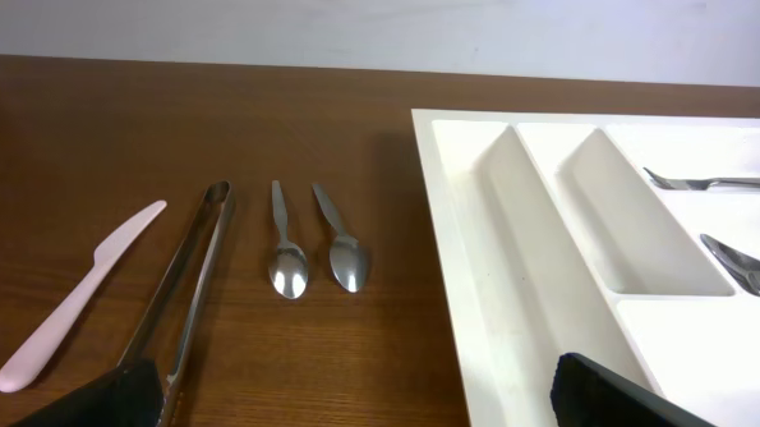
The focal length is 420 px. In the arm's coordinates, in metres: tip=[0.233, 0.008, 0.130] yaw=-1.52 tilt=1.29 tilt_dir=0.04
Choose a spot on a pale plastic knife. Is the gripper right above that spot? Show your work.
Pale plastic knife: at (22, 368)
Spot straight below the gripper: below the image
Gap right in the image ≈ -0.191 m
Gap up in the image ≈ 0.073 m
Image right, in the arm's axes = (cos(yaw), sin(yaw)) = (cos(-1.52), sin(-1.52)) = (0.051, -0.999)
Image up, in the arm's axes = (-sin(yaw), cos(yaw)) = (0.999, 0.051)
Move = gap right · image right + gap up · image up = -0.191 · (0.051, -0.999) + 0.073 · (0.999, 0.051) = (0.063, 0.195) m
Target = tip + move = (0.233, 0.008) + (0.063, 0.195) = (0.296, 0.203) m
Distance to move = √(0.063² + 0.195²) = 0.205 m
Lined up (within 0.02 m)? 0.205 ≥ 0.02, so no
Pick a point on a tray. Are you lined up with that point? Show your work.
Tray: at (570, 280)
Spot straight below the gripper: below the image
Gap right in the image ≈ 0.139 m
Gap up in the image ≈ 0.128 m
Image right, in the arm's axes = (cos(yaw), sin(yaw)) = (cos(-1.52), sin(-1.52)) = (0.051, -0.999)
Image up, in the arm's axes = (-sin(yaw), cos(yaw)) = (0.999, 0.051)
Move = gap right · image right + gap up · image up = 0.139 · (0.051, -0.999) + 0.128 · (0.999, 0.051) = (0.135, -0.132) m
Target = tip + move = (0.233, 0.008) + (0.135, -0.132) = (0.368, -0.124) m
Distance to move = √(0.135² + (-0.132)²) = 0.189 m
Lined up (within 0.02 m)? 0.189 ≥ 0.02, so no
